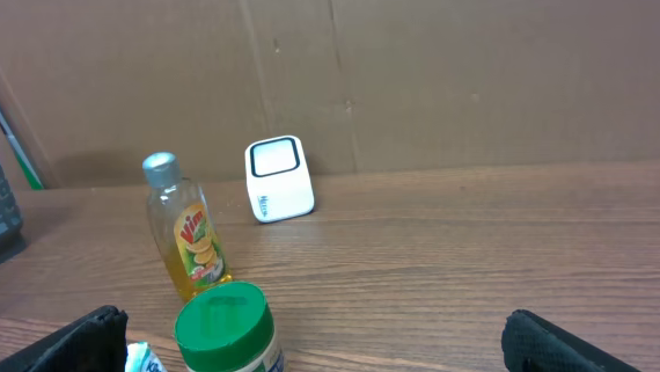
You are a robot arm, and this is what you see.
(1) Which lies at the greater depth: the point at (256, 313) or the point at (425, 26)?
Solution: the point at (425, 26)
(2) Which lies at the greater depth: the point at (425, 364) or the point at (390, 48)?
Solution: the point at (390, 48)
(3) Which lies at the greater depth: the point at (526, 123) or the point at (176, 64)?
Solution: the point at (176, 64)
(4) Depth to the point at (132, 202), please.
Solution: ~28.3 in
(5) What distance separates the point at (526, 123) from the point at (425, 26)?
Solution: ~7.9 in
